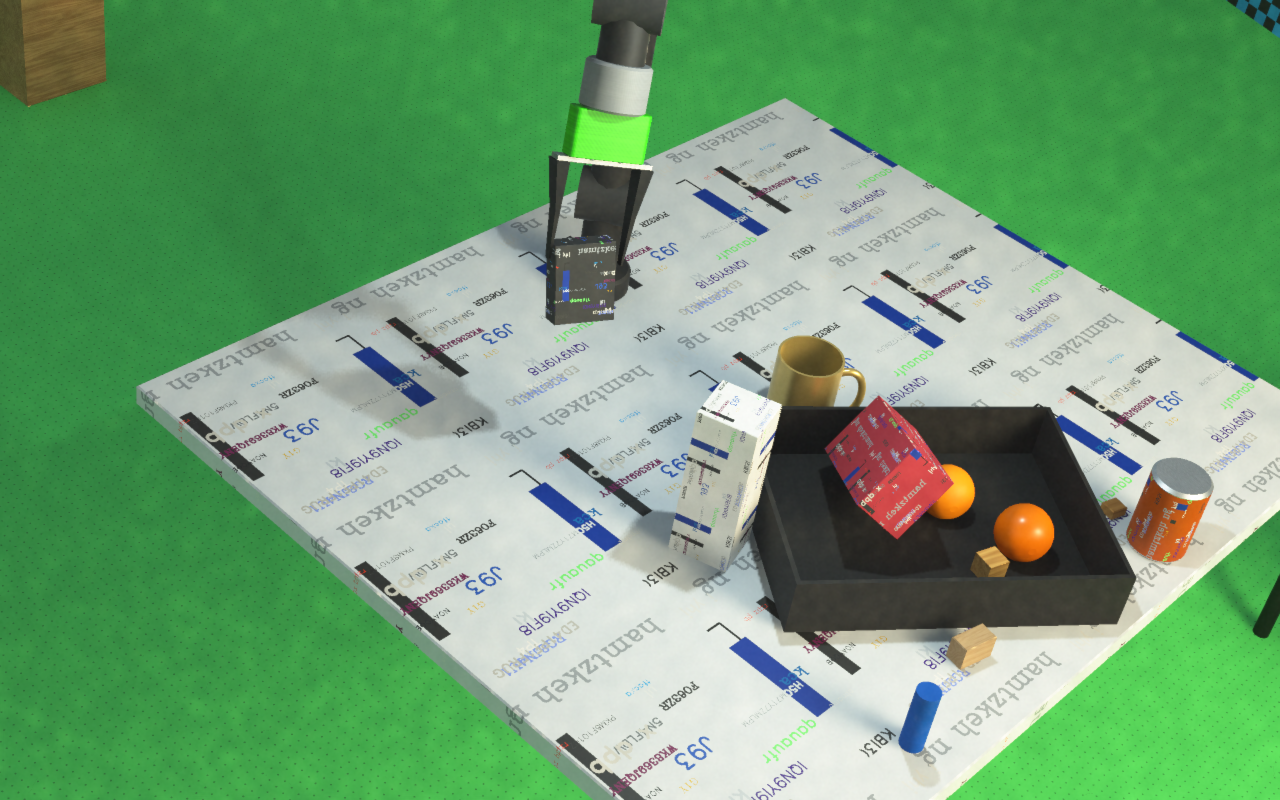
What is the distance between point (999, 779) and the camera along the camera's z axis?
293.7cm

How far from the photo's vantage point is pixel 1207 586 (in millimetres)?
3347

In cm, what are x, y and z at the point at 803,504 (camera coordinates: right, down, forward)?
(19.5, 12.4, 231.9)

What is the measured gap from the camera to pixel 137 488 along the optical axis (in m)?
3.153

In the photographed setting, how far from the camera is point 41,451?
3.188m

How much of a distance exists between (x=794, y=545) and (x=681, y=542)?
13.9 centimetres

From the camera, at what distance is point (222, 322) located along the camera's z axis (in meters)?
3.516

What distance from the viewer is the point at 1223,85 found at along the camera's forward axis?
15.756 feet

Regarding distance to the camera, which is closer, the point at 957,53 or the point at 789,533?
the point at 789,533

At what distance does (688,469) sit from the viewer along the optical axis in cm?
215.4

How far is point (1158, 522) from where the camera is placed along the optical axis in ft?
7.541

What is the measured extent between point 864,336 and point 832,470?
0.965 feet

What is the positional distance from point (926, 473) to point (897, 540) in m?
0.135

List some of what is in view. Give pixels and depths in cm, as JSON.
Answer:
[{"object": "box", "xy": [581, 280], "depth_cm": 217.0}]

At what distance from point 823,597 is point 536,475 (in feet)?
1.263

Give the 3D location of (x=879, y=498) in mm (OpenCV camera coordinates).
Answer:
(270, 111, 2192)

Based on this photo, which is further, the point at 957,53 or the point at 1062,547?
the point at 957,53

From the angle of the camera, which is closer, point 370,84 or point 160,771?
point 160,771
